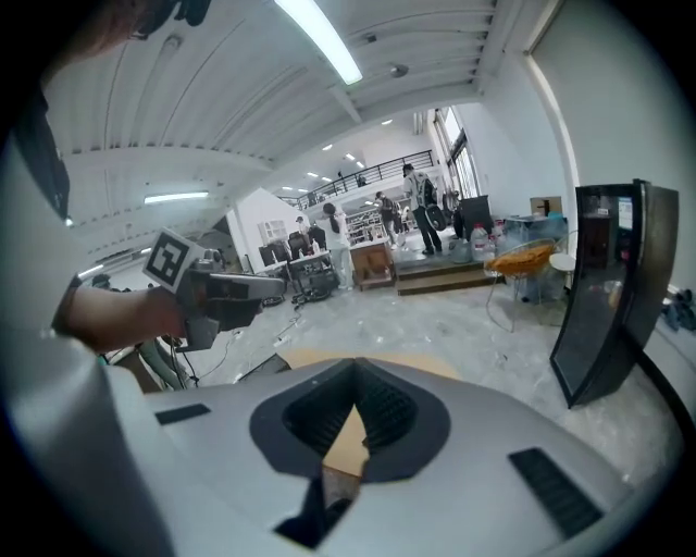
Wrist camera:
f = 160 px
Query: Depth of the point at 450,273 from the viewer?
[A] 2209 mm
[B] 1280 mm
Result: [A] 2209 mm
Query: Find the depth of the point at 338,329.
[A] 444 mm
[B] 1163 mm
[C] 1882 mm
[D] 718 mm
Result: [C] 1882 mm
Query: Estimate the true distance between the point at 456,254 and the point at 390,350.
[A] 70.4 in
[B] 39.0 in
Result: [A] 70.4 in
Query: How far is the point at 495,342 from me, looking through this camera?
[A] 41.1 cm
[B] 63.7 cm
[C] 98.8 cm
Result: [C] 98.8 cm
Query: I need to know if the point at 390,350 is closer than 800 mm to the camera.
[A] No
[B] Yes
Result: [A] No
